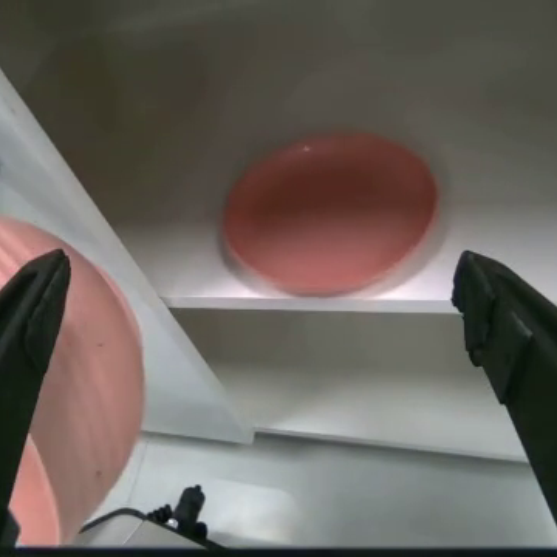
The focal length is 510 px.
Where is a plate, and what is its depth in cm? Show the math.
Location: (330, 212)
Edges: (223, 215), (438, 215)
Size in the image = 438 - 223 = 215 px
Physical size ≈ 17.0 cm
Depth = focal length · physical size / size in the image = 510 · 17.0 / 215 = 40.3 cm
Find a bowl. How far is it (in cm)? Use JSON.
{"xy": [68, 372], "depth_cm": 15.9}
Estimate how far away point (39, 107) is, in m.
0.66
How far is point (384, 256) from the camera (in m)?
0.36
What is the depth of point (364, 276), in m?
0.36
